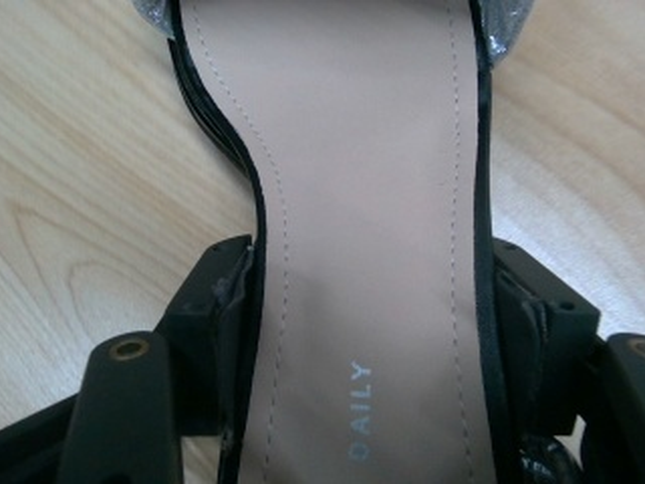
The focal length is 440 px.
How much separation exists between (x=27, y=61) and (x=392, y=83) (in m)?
0.13

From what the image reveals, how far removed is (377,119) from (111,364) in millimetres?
65

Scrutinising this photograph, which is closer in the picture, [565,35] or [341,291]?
[341,291]

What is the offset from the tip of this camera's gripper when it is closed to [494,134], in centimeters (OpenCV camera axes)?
(4.1, -3.8, 1.4)

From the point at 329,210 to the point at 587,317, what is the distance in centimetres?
4.7

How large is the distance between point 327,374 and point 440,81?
0.207ft

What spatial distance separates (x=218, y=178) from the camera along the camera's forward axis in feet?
0.44

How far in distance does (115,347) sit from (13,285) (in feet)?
0.32

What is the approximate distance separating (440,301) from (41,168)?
0.436 ft

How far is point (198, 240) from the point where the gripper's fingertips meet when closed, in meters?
0.05

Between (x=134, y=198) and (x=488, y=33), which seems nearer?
(x=488, y=33)

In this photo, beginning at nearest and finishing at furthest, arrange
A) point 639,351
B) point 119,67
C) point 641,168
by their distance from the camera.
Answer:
point 639,351
point 641,168
point 119,67

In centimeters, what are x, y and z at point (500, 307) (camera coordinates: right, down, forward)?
(3.2, 1.2, 8.0)

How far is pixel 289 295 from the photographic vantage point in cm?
8.1

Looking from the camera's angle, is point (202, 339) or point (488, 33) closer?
point (202, 339)

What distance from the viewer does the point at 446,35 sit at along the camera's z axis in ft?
0.31

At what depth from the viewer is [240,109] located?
0.09 metres

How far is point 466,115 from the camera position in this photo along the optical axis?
0.292ft

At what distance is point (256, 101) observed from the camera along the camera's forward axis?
0.09 m

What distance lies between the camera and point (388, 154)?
0.288ft

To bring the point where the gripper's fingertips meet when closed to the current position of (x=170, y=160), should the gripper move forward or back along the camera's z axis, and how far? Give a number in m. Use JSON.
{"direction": "forward", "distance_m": 0.024}

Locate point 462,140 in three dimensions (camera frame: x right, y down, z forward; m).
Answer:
(0.028, -0.020, 0.088)

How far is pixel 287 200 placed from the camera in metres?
0.09

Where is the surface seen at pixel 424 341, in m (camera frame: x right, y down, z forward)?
(0.018, 0.018, 0.077)

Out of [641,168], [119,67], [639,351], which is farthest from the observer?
[119,67]

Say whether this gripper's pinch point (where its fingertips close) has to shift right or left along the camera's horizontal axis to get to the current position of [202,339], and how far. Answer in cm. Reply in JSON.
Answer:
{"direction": "left", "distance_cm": 2.7}

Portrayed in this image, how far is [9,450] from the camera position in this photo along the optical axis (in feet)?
0.18
